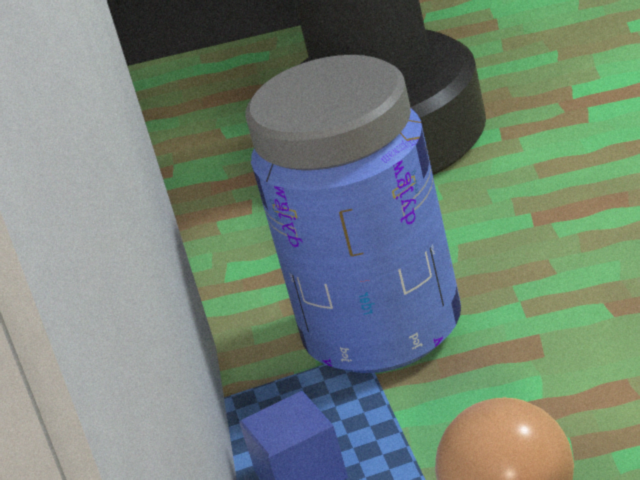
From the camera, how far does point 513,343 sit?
2.101 ft

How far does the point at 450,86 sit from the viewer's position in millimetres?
739

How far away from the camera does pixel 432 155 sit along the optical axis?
0.740m

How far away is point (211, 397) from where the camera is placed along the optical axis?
59.5cm

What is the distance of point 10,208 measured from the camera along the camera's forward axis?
29.7cm

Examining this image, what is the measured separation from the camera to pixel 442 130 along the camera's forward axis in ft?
2.421

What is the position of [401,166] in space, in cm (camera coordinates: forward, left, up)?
(59.8, -2.7, 2.5)

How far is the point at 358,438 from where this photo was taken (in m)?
0.612

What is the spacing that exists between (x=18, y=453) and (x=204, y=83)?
57.4 cm

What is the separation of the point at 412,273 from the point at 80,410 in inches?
12.33

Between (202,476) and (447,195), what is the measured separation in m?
0.267

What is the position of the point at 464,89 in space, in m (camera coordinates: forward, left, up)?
(0.742, -0.060, 0.063)

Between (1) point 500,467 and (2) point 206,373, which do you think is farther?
(2) point 206,373

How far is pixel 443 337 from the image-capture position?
638 millimetres

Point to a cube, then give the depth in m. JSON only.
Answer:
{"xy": [293, 442], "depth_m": 0.579}

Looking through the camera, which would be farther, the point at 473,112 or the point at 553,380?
the point at 473,112

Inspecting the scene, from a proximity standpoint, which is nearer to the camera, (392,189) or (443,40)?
(392,189)

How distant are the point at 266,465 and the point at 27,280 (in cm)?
30.0
